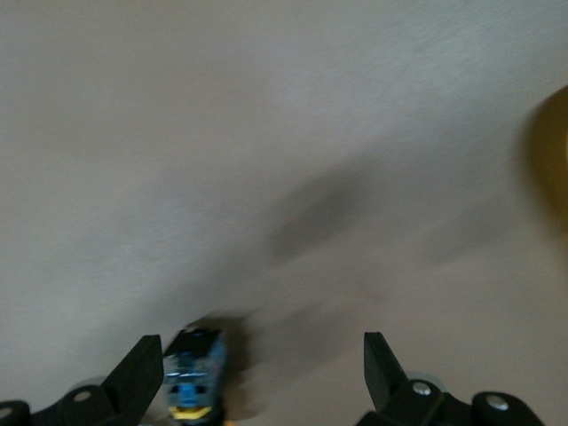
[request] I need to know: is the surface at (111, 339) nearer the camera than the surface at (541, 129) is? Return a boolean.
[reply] false
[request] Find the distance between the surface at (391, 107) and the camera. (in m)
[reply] 0.193 m
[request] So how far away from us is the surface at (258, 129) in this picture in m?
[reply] 0.203 m
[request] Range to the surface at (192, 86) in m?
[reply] 0.202 m
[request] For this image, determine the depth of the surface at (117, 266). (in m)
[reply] 0.232 m
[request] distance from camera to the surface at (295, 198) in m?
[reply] 0.209 m
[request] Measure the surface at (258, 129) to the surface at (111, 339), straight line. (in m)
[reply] 0.183 m
